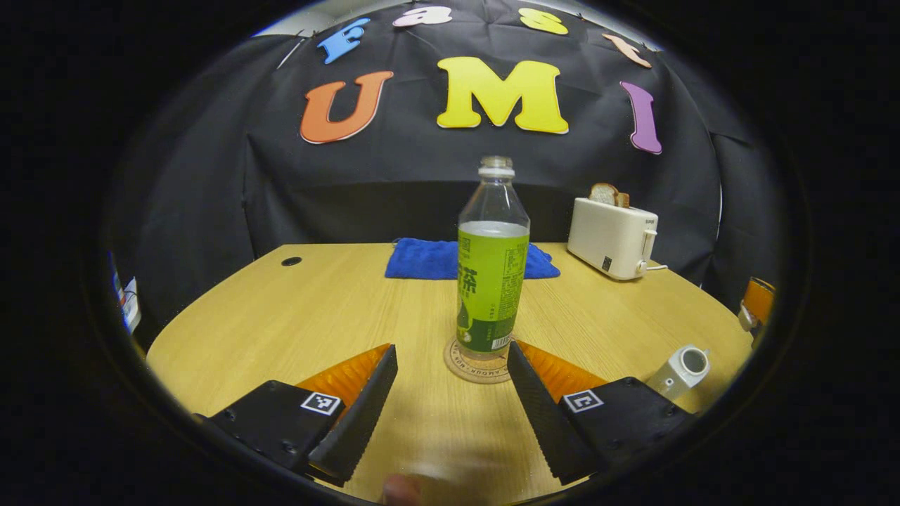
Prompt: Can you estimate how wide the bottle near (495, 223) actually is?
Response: roughly 48 mm

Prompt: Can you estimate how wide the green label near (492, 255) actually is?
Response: roughly 48 mm

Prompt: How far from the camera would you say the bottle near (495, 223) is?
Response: Looks like 145 mm.

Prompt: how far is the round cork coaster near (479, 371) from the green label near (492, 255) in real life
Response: The distance is about 122 mm.

